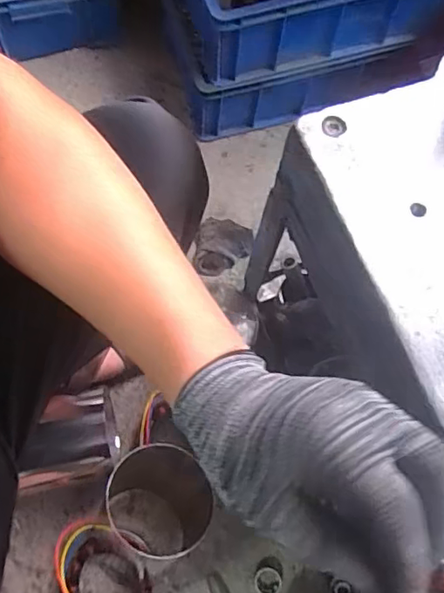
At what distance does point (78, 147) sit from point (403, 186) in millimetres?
274

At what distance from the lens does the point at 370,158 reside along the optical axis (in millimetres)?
466

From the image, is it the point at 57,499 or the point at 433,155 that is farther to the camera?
the point at 57,499

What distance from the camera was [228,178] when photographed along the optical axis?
96.7 centimetres

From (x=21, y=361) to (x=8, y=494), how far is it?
0.366 ft

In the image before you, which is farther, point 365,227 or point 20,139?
point 365,227

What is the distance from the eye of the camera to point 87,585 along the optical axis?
747 mm

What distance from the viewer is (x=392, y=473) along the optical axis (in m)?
0.24

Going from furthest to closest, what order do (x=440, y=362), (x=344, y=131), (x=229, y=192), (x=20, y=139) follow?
(x=229, y=192), (x=344, y=131), (x=440, y=362), (x=20, y=139)

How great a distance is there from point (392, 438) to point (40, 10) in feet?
3.15

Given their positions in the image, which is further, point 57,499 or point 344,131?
point 57,499

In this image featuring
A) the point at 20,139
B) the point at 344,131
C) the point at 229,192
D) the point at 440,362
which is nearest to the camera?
the point at 20,139

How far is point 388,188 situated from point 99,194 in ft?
0.82

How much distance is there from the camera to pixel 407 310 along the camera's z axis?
16.54 inches

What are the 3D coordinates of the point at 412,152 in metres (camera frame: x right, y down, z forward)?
(0.164, -0.127, 0.473)

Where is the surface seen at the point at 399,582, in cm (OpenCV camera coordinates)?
(7.2, 11.6, 23.5)

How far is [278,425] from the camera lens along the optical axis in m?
0.26

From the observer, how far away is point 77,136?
34.2cm

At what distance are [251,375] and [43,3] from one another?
2.876 ft

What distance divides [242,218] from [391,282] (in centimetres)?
51.8

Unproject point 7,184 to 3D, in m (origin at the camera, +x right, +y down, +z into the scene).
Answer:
(-0.132, -0.069, 0.324)

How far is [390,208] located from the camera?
1.482 feet

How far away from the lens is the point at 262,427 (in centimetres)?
26.8
